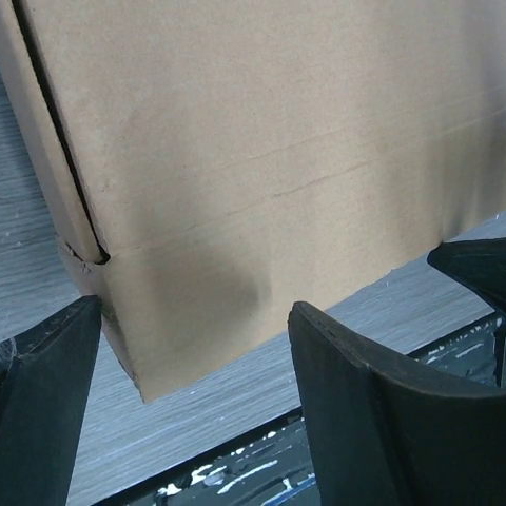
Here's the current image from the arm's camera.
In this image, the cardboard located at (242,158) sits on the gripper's right.
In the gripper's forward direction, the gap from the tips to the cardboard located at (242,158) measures 4 cm.
